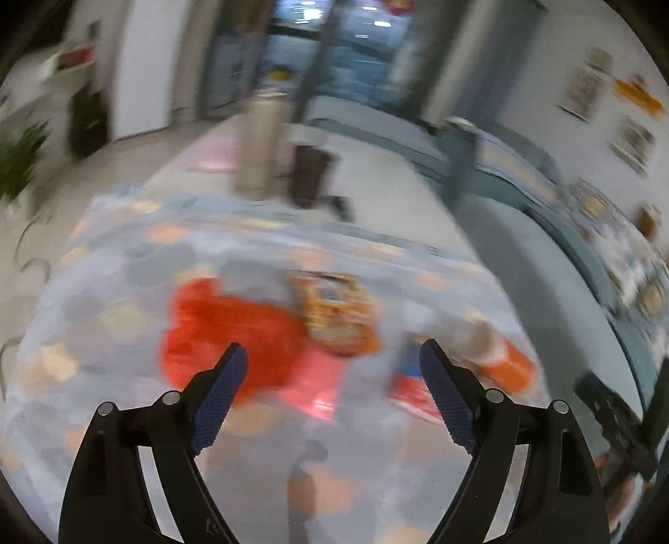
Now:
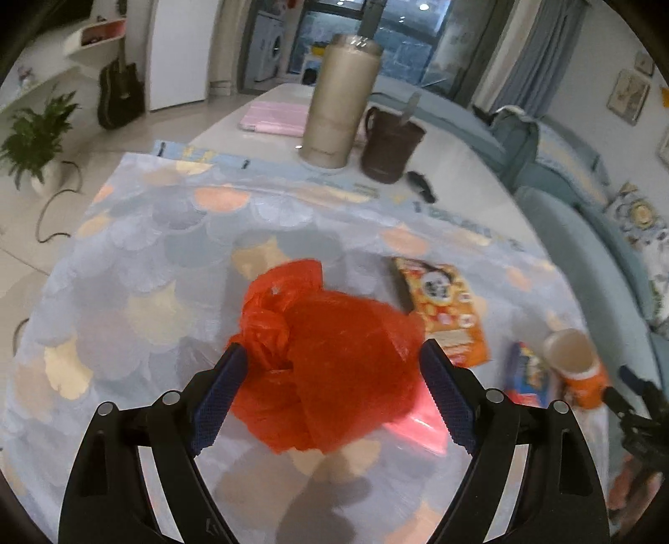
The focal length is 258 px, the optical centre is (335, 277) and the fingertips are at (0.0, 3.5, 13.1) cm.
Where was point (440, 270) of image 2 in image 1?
[339, 278]
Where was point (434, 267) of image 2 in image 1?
[332, 276]
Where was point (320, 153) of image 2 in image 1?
[247, 188]
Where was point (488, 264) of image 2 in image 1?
[398, 271]
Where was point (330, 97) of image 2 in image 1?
[251, 141]
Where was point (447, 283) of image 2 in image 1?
[344, 289]
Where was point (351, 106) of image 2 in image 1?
[268, 146]
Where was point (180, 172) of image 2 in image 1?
[137, 211]
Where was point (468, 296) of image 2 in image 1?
[366, 299]
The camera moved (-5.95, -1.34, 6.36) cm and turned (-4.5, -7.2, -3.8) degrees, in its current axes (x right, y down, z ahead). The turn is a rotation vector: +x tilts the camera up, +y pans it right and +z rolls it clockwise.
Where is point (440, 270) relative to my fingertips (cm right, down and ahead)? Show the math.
Same point in image 1: (339, 278)
Lens distortion: too large to triangulate
Estimated depth ≈ 23.5 cm
Right of the camera ≈ 10.2 cm
Down from the camera ≈ -0.7 cm
Offset = (right, down, depth) − fingertips = (10.2, -0.7, 23.5) − (0.0, 3.5, 13.1) = (10.2, -4.2, 10.4) cm
If I closed now, would that point be between the fingertips? no
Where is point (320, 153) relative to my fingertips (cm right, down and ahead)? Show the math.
Same point in image 1: (247, 188)
Lens distortion: too large to triangulate
Estimated depth ≈ 30.7 cm
Right of the camera ≈ -2.0 cm
Down from the camera ≈ -16.1 cm
Offset = (right, down, depth) − fingertips = (-2.0, -16.1, 30.7) − (0.0, 3.5, 13.1) = (-2.0, -19.6, 17.6) cm
If I closed now, would that point be between the fingertips? no
